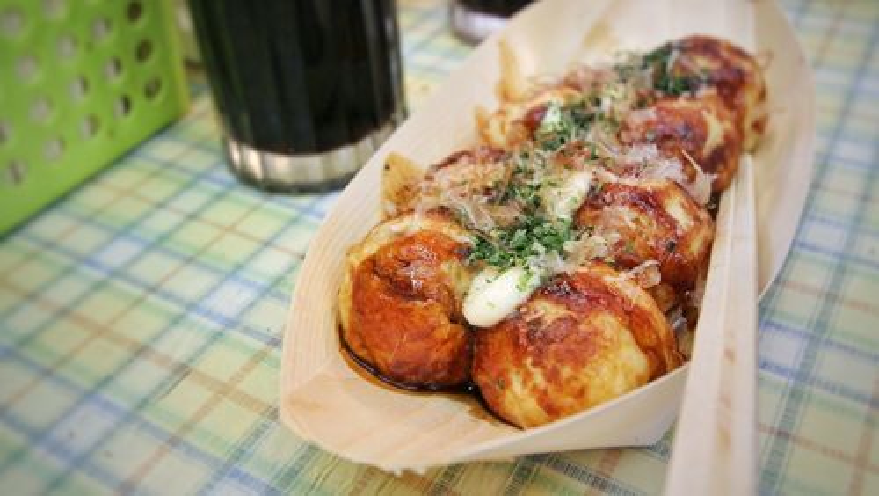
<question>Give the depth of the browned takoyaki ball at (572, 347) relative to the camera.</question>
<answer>0.245 metres</answer>
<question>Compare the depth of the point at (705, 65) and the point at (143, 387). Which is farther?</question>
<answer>the point at (705, 65)</answer>
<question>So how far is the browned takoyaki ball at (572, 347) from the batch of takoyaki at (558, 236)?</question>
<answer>0.035 metres</answer>
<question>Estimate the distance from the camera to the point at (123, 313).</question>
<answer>0.320 metres</answer>
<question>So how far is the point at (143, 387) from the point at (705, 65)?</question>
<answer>0.185 metres</answer>
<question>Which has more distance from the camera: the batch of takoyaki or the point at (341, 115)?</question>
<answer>the point at (341, 115)</answer>
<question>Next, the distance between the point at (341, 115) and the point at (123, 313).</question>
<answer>0.090 metres</answer>
